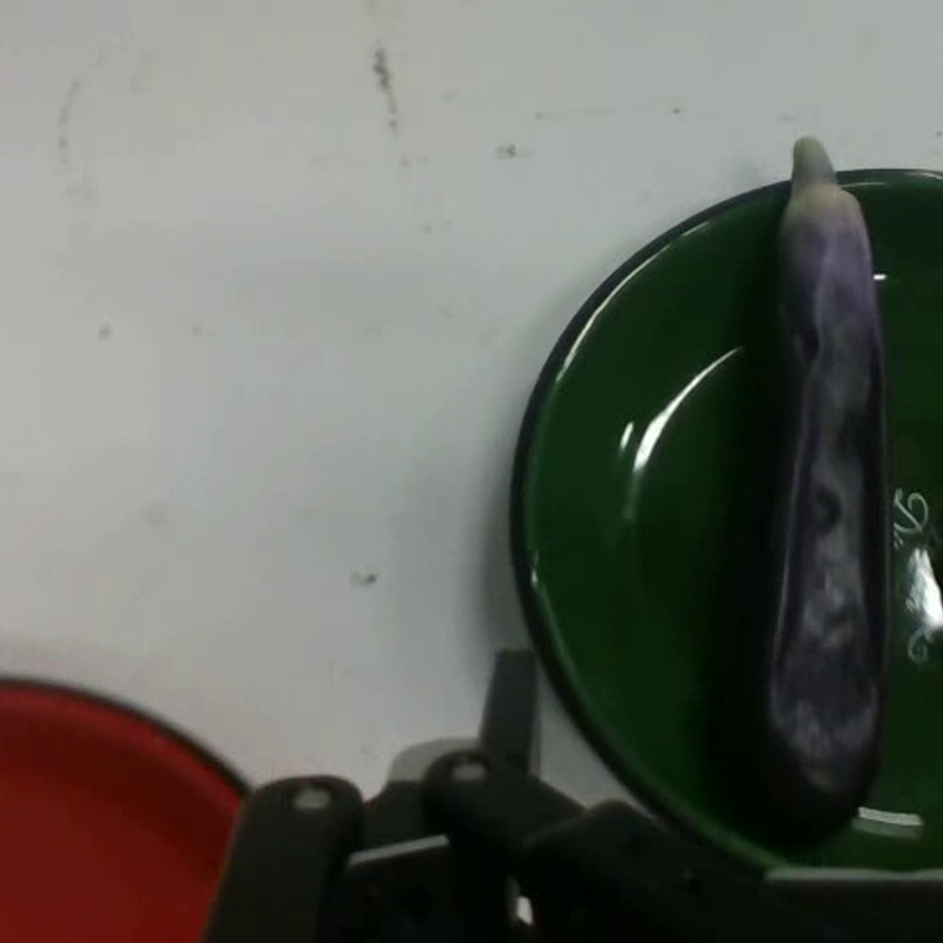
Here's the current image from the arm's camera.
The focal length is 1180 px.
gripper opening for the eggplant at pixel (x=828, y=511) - 2.8 centimeters
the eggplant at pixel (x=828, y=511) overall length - 18.0 centimeters
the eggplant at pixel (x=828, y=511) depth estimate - 31.3 centimeters
